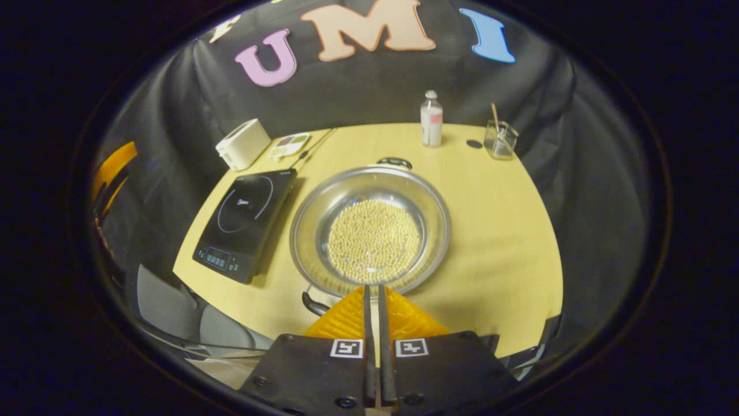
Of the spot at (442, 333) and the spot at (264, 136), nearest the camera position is the spot at (442, 333).
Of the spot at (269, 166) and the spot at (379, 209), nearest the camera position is the spot at (379, 209).
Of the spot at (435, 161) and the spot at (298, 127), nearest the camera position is the spot at (435, 161).
